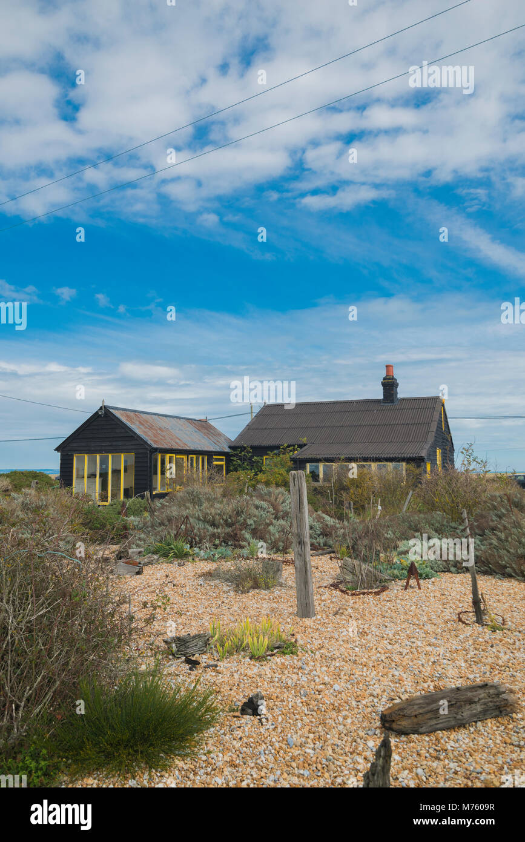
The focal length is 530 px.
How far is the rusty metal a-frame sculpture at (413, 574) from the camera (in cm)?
728.5
